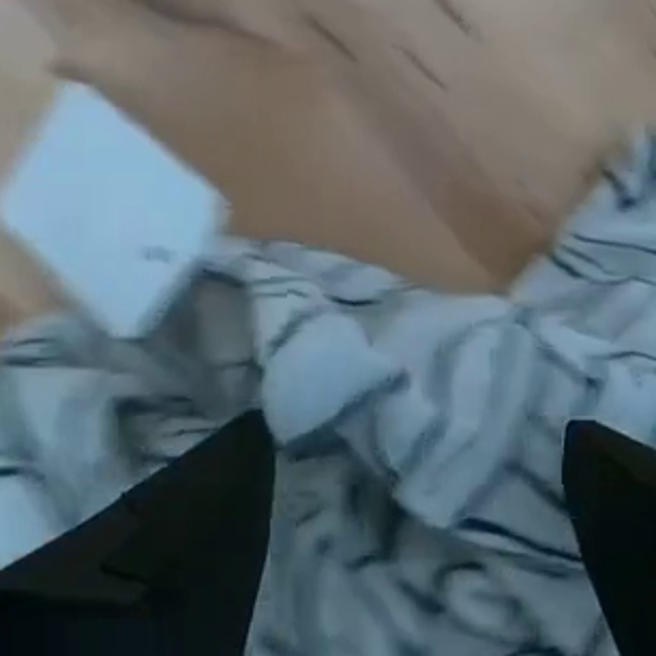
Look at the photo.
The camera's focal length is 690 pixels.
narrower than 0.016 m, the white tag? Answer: no
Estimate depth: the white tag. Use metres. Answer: 0.136 m, roughly.
